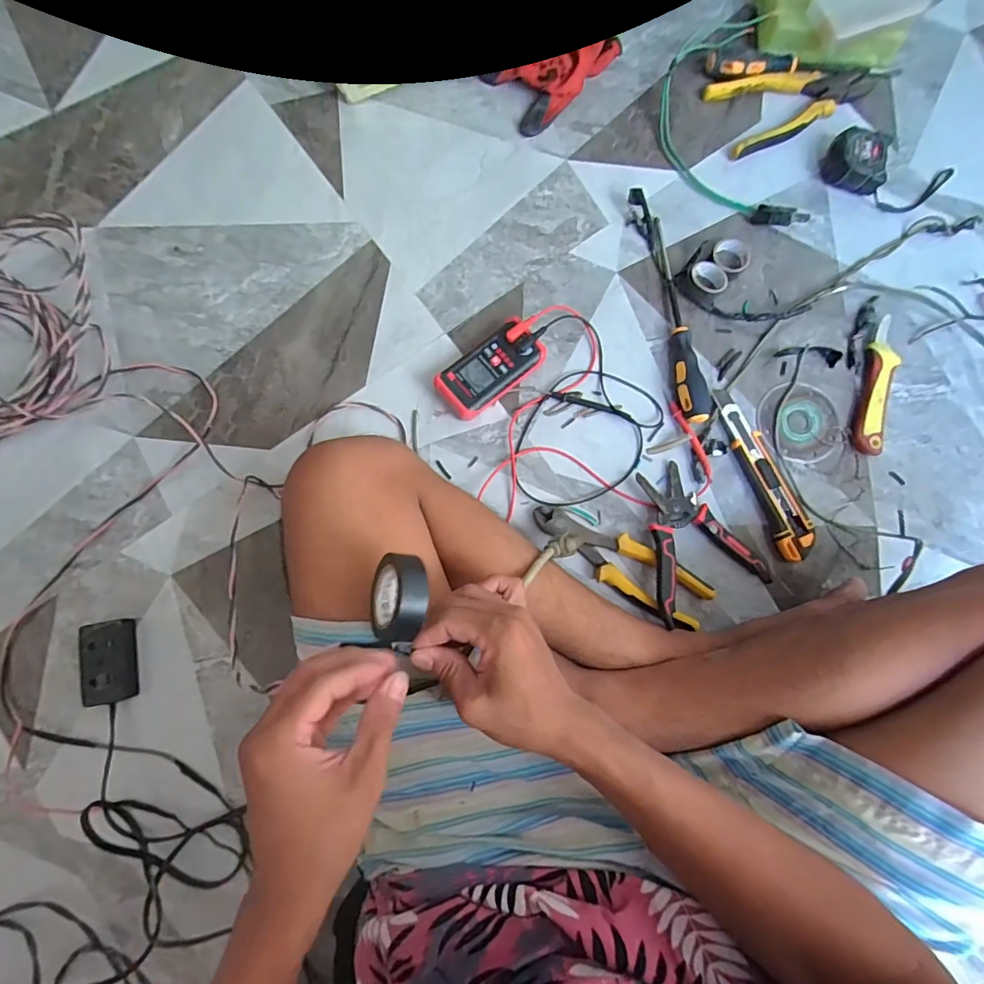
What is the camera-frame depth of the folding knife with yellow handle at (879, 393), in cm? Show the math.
Edge pixels: (889, 315), (864, 454)
True span across the view ≈ 15.5 cm
Span in pixels = √((889 − 864)² + (454 − 315)²) = 141 px
Focal length ≈ 510 px
Depth = focal length × true span / span in pixels = 510 × 15.5 / 141 = 56.1 cm
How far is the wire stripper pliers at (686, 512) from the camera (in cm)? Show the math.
Edge pixels: (636, 474), (771, 581)
True span across the view ≈ 17.8 cm
Span in pixels = √((771 − 636)² + (581 − 474)²) = 172 px
Depth = focal length × true span / span in pixels = 510 × 17.8 / 172 = 52.8 cm
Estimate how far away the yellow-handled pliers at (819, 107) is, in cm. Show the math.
Edge pixels: (702, 97), (875, 78)
True span across the view ≈ 21.3 cm
Span in pixels = √((875 − 702)² + (97 − 78)²) = 174 px
Depth = focal length × true span / span in pixels = 510 × 21.3 / 174 = 62.4 cm
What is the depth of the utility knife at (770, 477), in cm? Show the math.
Edge pixels: (725, 390), (801, 561)
True span across the view ≈ 20.2 cm
Span in pixels = √((801 − 725)² + (561 − 390)²) = 187 px
Depth = focal length × true span / span in pixels = 510 × 20.2 / 187 = 55.1 cm
